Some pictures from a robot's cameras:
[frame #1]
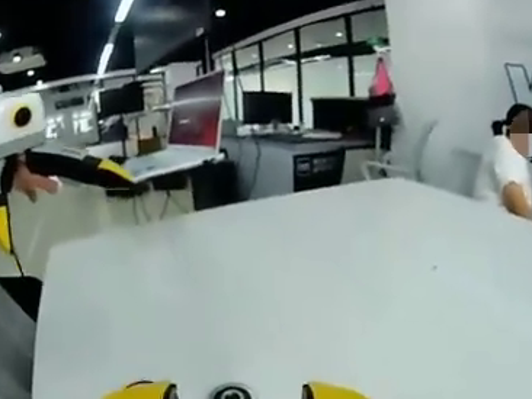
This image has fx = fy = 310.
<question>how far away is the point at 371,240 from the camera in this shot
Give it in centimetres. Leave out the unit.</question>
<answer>56.8</answer>
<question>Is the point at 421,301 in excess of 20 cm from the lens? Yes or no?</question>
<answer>yes</answer>
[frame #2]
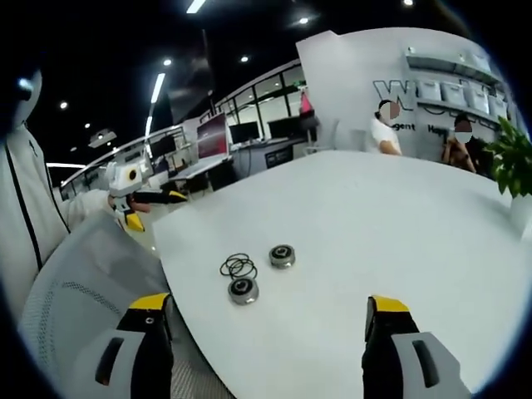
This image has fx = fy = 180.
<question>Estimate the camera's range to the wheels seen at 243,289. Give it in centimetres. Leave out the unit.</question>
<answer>21.8</answer>
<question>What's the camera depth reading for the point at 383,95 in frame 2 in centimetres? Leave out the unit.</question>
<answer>161.5</answer>
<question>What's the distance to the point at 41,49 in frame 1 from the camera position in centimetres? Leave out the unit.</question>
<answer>315.8</answer>
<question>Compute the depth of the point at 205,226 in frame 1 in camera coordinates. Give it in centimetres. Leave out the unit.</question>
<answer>62.8</answer>
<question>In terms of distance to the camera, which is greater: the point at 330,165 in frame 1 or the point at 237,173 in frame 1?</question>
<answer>point at 237,173 in frame 1</answer>
